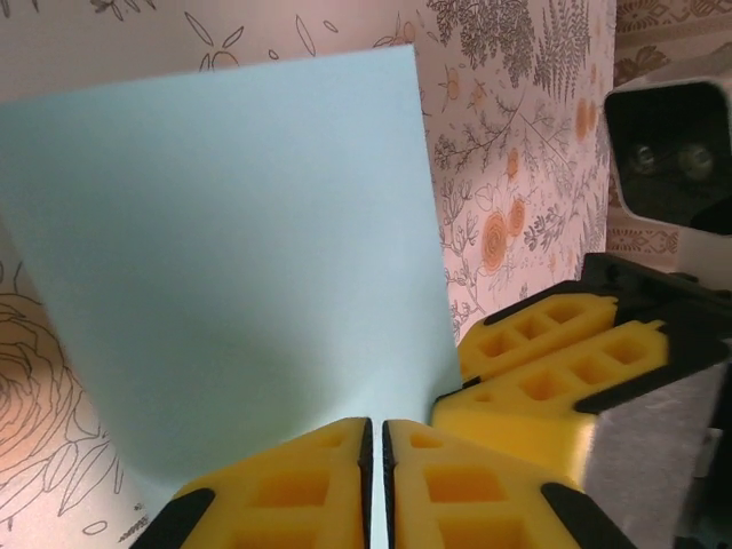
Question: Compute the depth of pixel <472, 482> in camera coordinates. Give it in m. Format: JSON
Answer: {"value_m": 0.070}

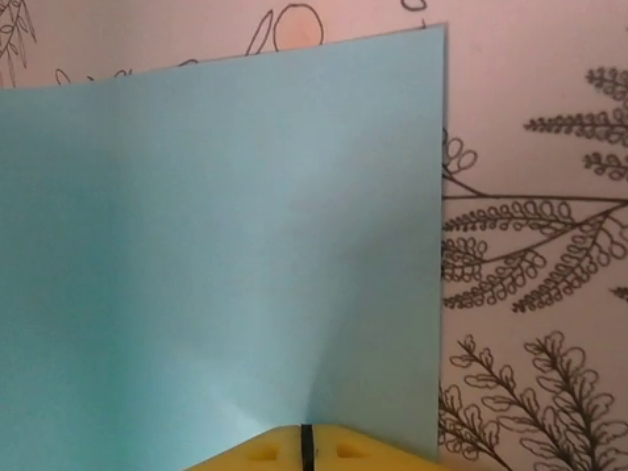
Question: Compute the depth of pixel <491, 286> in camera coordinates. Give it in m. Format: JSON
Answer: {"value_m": 0.069}

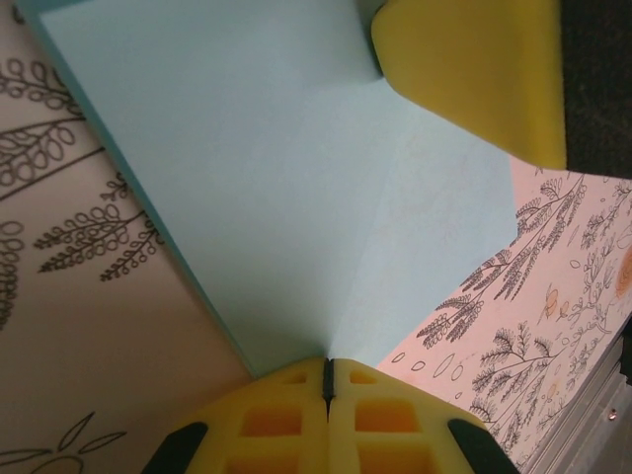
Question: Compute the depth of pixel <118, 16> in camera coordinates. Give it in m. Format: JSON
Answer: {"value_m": 0.052}

